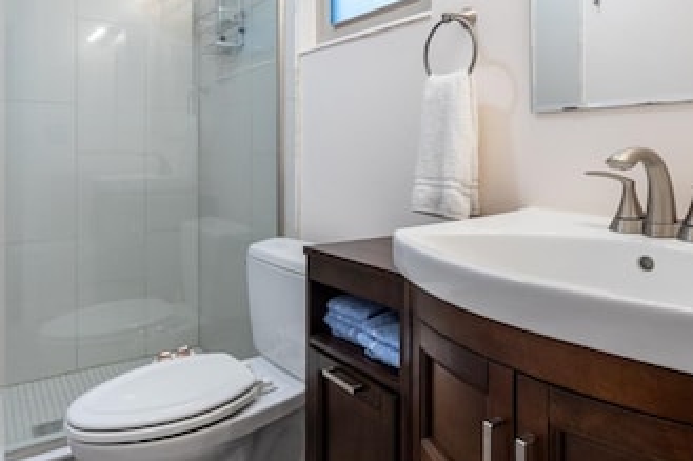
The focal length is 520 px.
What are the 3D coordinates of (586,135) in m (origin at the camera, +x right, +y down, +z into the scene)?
(0.45, -0.19, 0.99)

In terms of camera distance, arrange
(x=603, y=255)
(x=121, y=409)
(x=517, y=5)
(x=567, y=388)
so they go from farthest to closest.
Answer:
(x=121, y=409), (x=517, y=5), (x=603, y=255), (x=567, y=388)

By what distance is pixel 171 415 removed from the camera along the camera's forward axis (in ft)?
4.20

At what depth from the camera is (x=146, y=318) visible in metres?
2.13

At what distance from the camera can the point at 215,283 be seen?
6.99ft

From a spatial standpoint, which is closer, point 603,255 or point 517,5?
point 603,255

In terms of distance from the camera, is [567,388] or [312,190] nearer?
[567,388]

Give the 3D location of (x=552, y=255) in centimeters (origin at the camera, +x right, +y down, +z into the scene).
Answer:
(33, 3, 88)

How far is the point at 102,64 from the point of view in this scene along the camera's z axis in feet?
6.22

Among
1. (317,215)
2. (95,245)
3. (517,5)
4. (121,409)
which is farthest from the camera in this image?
(95,245)

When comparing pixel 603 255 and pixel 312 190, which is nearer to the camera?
pixel 603 255

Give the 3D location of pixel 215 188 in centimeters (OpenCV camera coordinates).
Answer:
(-53, -18, 209)

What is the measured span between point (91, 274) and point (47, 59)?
82 cm

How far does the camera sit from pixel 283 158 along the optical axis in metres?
1.84

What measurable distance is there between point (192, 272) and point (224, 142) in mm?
564

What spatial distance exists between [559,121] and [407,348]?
54cm

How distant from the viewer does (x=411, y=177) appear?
1.37 m

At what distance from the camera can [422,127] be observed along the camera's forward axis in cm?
118

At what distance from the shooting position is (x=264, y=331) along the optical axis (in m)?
1.65

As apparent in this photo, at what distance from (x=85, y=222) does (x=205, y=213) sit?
17.8 inches

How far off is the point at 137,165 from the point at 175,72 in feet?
1.33

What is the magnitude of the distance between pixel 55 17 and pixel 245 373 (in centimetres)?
144

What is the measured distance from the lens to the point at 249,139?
196 centimetres
